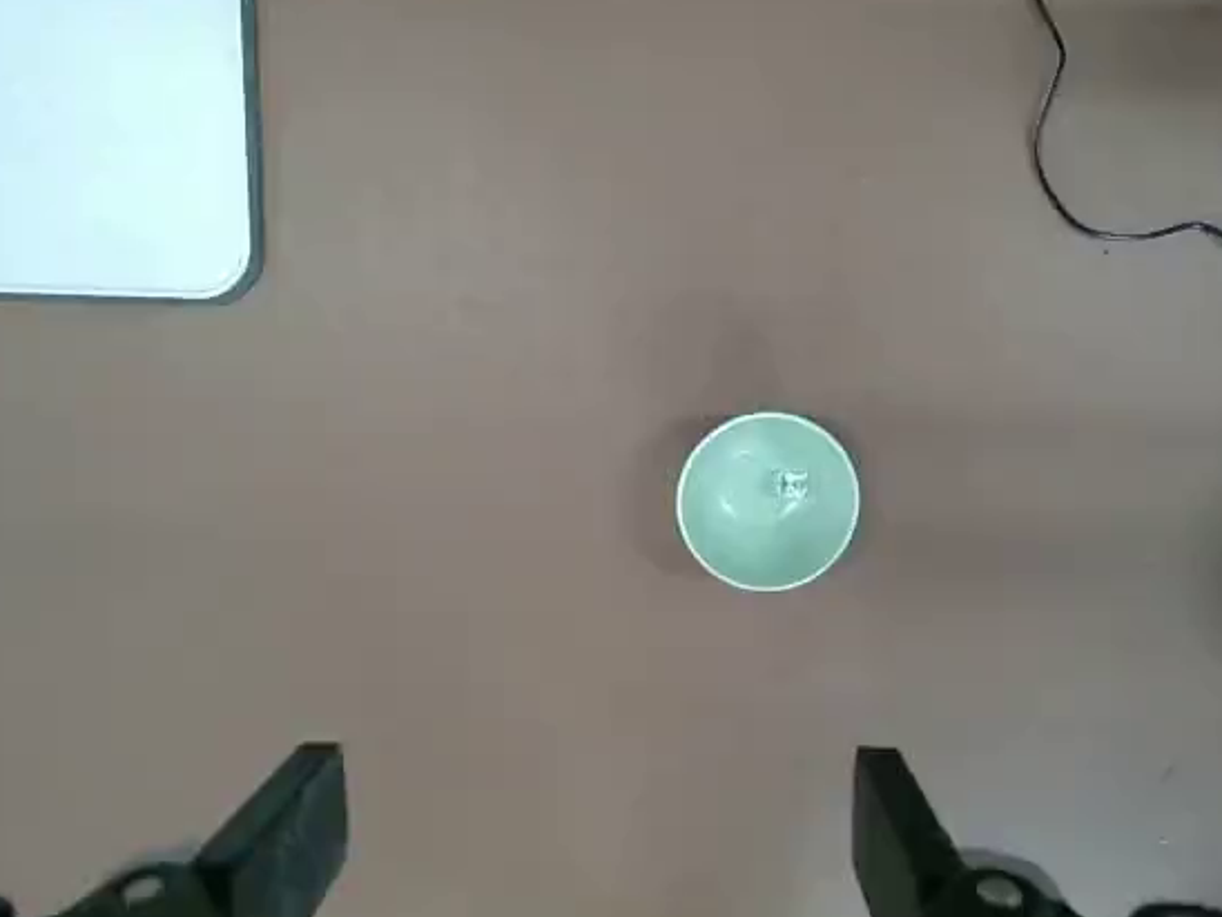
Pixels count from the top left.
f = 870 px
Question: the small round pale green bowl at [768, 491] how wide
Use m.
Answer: ~0.12 meters

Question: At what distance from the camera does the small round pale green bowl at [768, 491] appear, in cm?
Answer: ~61 centimeters

